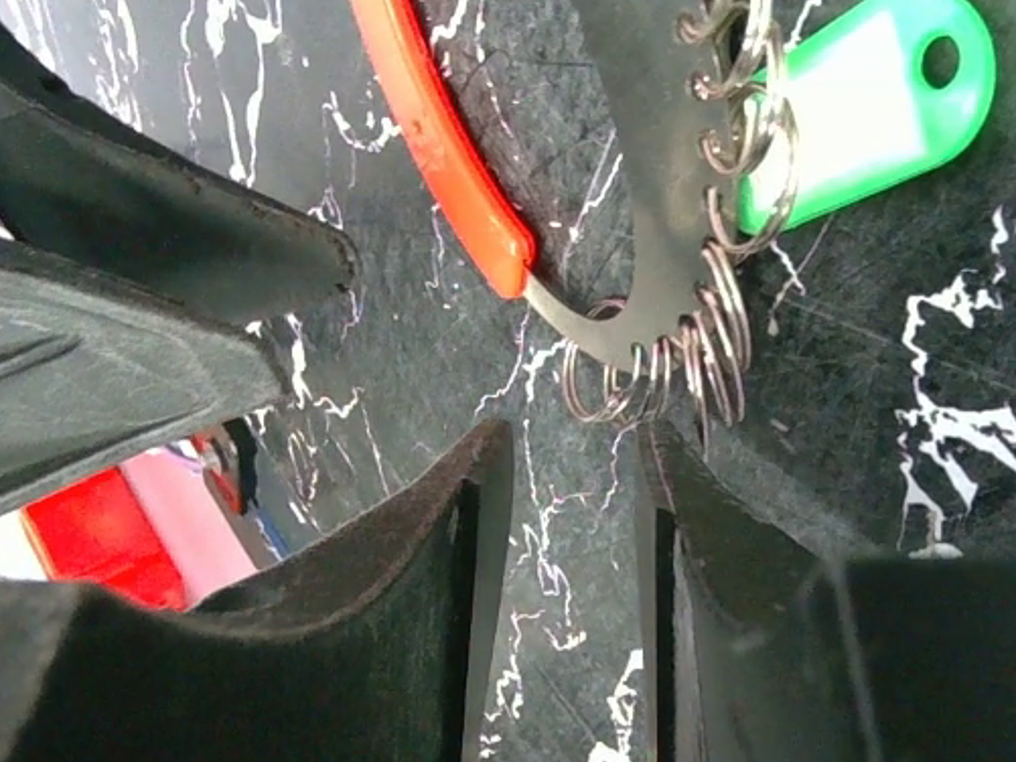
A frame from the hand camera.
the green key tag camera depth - 11 cm
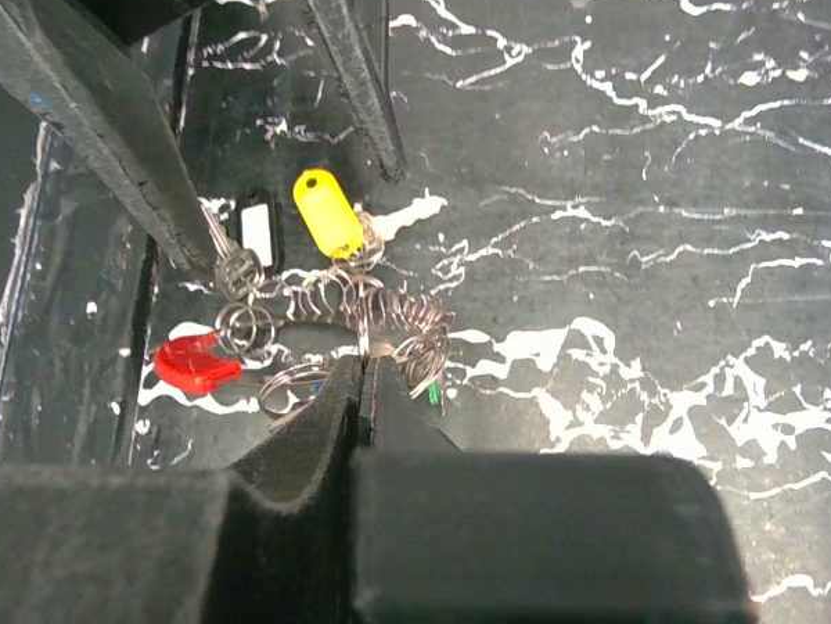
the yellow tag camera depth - 27 cm
